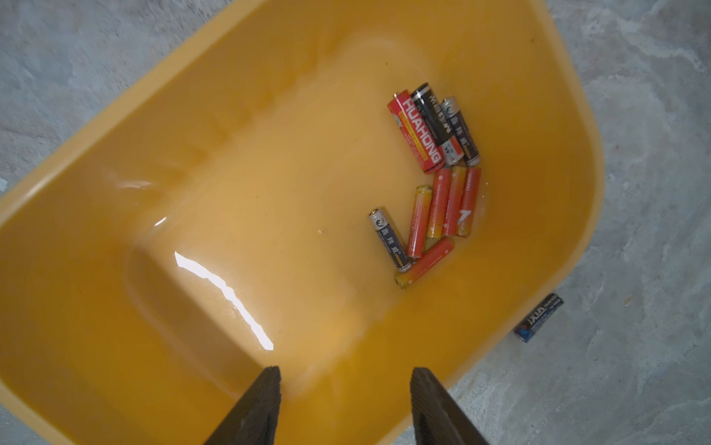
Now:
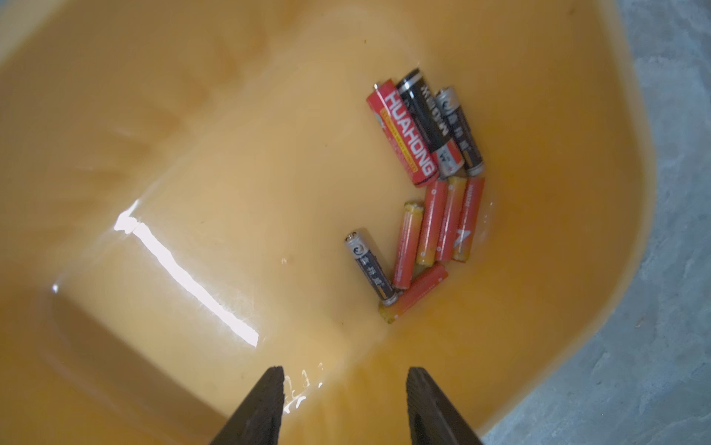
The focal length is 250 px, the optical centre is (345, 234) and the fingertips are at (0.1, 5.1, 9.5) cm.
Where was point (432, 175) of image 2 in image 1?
[439, 163]
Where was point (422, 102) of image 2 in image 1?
[430, 107]
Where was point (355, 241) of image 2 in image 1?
[377, 215]
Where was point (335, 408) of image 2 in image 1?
[357, 361]
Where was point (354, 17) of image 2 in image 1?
[379, 46]
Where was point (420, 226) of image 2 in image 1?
[430, 205]
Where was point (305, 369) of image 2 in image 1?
[330, 327]
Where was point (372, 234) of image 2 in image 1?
[390, 212]
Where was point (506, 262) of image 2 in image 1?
[500, 232]
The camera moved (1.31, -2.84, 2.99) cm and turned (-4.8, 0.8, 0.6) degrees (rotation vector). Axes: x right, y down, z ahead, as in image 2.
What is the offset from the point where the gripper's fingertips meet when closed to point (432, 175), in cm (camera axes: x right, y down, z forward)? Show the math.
In image 1: (439, 163)
Lens distortion: small
Without the rotation = (439, 163) rotated by (4.8, -0.8, -0.6) degrees = (437, 139)
Disparity in y = 139 - 175 = -36 px
Pixels from centre = 139 - 234 = -95 px
Depth = (focal length * move down - pixels from centre * move ahead) / disparity = (250 * (-2.84) - (-95) * 2.99) / (-36) = (-710 - (-284.05)) / (-36) = -425.95 / (-36) = 11.8 cm
Right of the camera: about 4.1 cm
Down from the camera: about -2.6 cm
Offset = (right, down, depth) - fingertips = (4.1, -2.6, 11.8) - (0.1, 5.1, 9.5) = (4.0, -7.7, 2.3) cm
Would the fingertips close on that exact spot? no
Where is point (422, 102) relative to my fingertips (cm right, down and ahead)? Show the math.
In image 1: (430, 107)
Lens distortion: small, but non-square pixels can throw off triangulation
Depth: about 11.7 cm
Right of the camera: about 3.6 cm
Down from the camera: about -5.8 cm
Offset = (right, down, depth) - fingertips = (3.6, -5.8, 11.7) - (0.1, 5.1, 9.5) = (3.5, -10.9, 2.2) cm
Would the fingertips close on that exact spot? no
